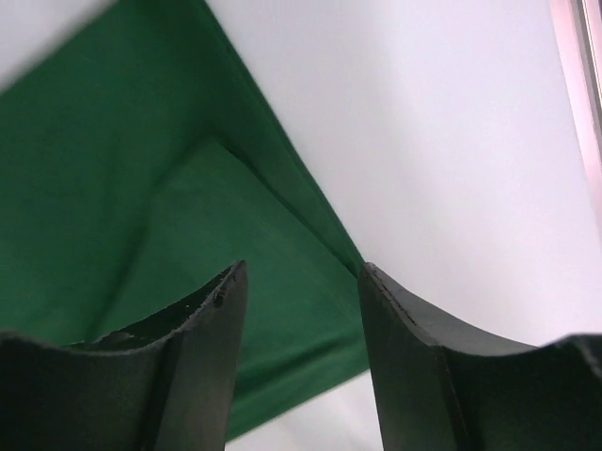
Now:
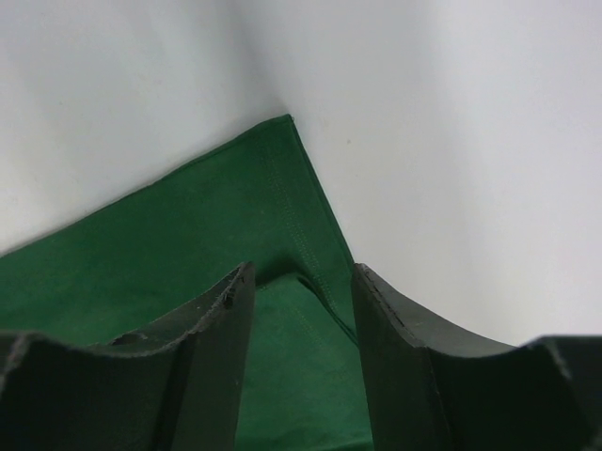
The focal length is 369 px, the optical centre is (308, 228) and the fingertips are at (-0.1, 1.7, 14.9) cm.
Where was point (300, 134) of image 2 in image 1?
out of view
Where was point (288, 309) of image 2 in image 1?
[218, 188]
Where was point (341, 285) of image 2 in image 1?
[278, 162]
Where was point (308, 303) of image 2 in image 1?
[238, 175]
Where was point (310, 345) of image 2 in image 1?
[253, 229]
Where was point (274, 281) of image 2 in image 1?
[195, 151]
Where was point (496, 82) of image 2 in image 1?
out of view
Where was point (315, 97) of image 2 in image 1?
out of view
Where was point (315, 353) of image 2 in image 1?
[261, 240]
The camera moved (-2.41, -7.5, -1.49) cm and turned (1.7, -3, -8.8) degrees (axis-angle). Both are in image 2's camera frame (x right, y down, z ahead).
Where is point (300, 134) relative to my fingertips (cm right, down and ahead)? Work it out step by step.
In image 1: out of view, so can't triangulate
Estimated depth ≈ 19.9 cm
Right of the camera = (x - centre x) · depth / focal length = (300 - 308) · 19.9 / 369 = -0.4 cm
Down from the camera = (y - centre y) · depth / focal length = (134 - 228) · 19.9 / 369 = -5.1 cm
Offset = (right, down, depth) - fingertips = (-0.4, -5.1, 19.9) - (-0.1, 1.7, 14.9) = (-0.3, -6.8, 5.0) cm
Between the fingers? no
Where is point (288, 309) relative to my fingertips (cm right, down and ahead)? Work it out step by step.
In image 1: (218, 188)
Lens distortion: small
Without the rotation = (218, 188) rotated by (-1.7, 3, 8.8) degrees = (245, 188)
Disparity in y = 188 - 309 = -121 px
Pixels from centre = 188 - 228 = -40 px
Depth = (focal length · move down - pixels from centre · move ahead) / disparity = (369 · (-7.5) - (-40) · (-1.49)) / (-121) = (-2767.5 - 59.6) / (-121) = -2827.1 / (-121) = 23.4 cm
Right of the camera = (x - centre x) · depth / focal length = (288 - 308) · 23.4 / 369 = -1.3 cm
Down from the camera = (y - centre y) · depth / focal length = (309 - 228) · 23.4 / 369 = 5.1 cm
Offset = (right, down, depth) - fingertips = (-1.3, 5.1, 23.4) - (-0.1, 1.7, 14.9) = (-1.2, 3.4, 8.5) cm
Between the fingers? no
